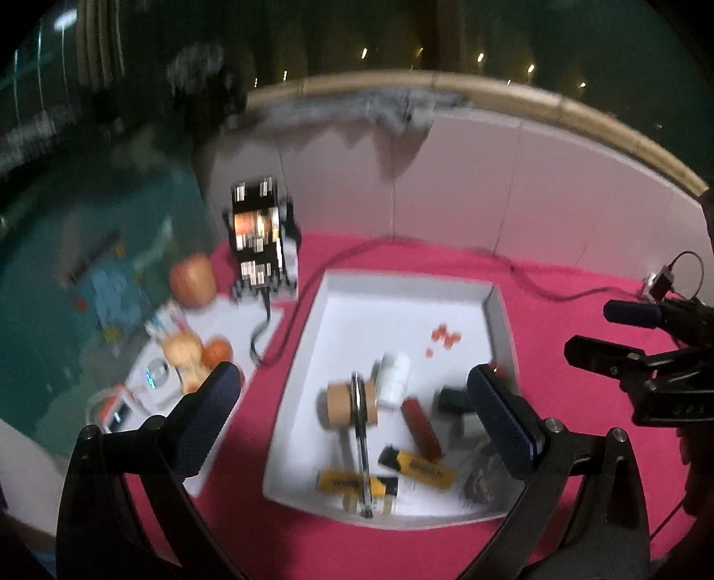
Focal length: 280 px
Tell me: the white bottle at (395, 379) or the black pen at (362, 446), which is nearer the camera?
The black pen.

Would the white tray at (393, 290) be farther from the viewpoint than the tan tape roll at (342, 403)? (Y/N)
Y.

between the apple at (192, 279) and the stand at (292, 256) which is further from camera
The stand.

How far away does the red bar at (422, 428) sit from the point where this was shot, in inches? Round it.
10 in.

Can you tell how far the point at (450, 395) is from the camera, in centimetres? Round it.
28 cm.

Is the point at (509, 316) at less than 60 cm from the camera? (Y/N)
Y.

